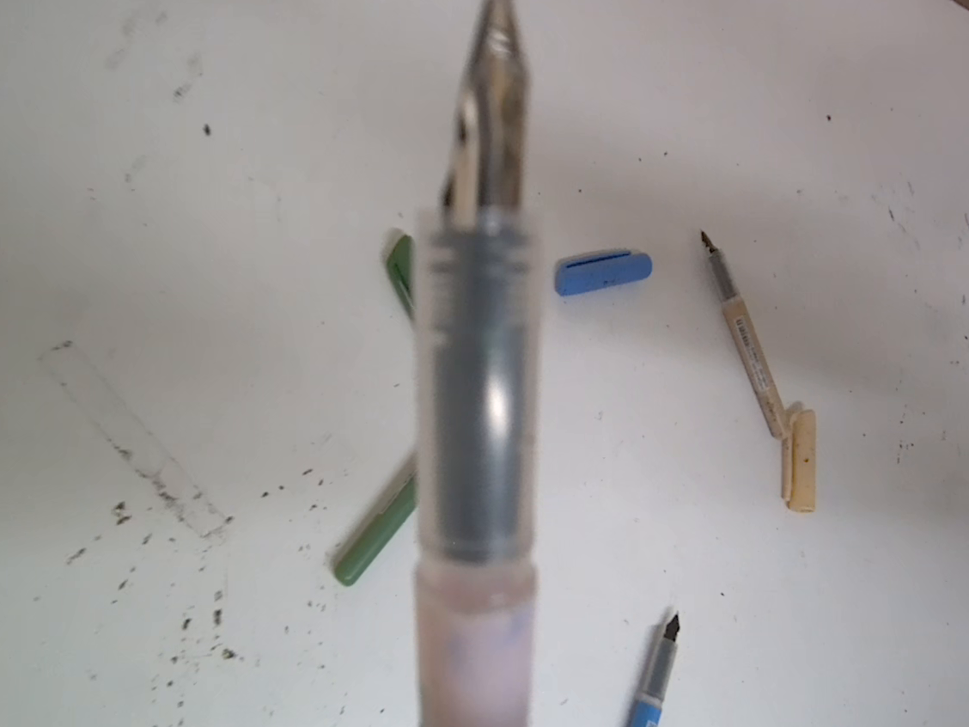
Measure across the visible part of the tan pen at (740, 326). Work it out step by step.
Real size ≈ 12.3 cm
Opposite edges: (703, 232), (785, 438)
Size in the image = √((785 - 703)² + (438 - 232)²) = 222 px
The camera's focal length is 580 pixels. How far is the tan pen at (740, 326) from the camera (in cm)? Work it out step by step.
Distance = focal length · real size / size in the image = 580 · 12.3 / 222 = 32.1 cm
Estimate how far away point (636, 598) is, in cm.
29.1
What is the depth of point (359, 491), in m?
0.244
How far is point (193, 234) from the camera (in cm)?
23.3
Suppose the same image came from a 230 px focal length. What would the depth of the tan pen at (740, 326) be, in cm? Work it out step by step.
Distance = focal length · real size / size in the image = 230 · 12.3 / 222 = 12.7 cm
